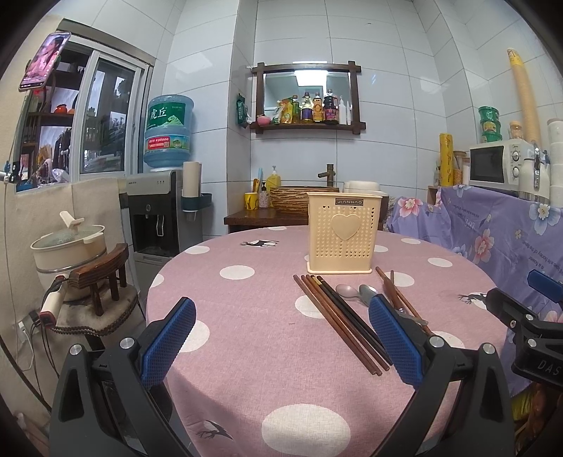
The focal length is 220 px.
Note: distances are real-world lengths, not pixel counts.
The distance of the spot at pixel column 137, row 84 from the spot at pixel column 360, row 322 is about 1486mm.
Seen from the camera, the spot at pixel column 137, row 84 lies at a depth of 809mm.
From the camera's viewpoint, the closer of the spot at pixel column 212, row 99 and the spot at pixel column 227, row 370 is the spot at pixel column 227, row 370.
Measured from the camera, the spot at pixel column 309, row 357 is 203mm away.
